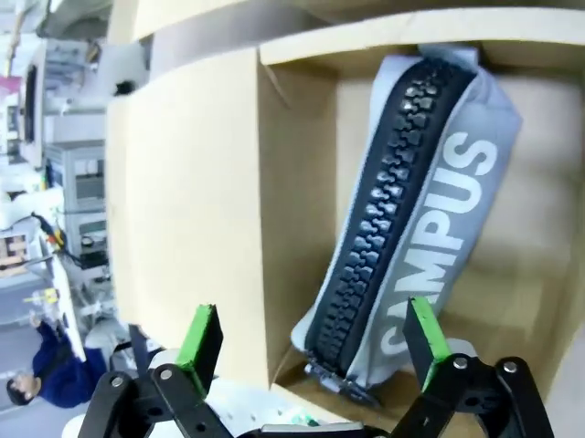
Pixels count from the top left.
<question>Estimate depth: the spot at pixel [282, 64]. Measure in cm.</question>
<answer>It's 18 cm away.</answer>
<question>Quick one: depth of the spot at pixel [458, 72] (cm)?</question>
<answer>Roughly 13 cm from the viewpoint.</answer>
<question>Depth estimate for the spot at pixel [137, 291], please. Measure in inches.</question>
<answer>Estimated at 12 in.</answer>
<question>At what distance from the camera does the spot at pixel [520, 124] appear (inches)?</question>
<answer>The spot at pixel [520, 124] sits about 7 in away.</answer>
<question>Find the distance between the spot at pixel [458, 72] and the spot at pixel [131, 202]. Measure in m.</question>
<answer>Around 0.28 m.</answer>
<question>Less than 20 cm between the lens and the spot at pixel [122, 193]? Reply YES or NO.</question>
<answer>NO</answer>
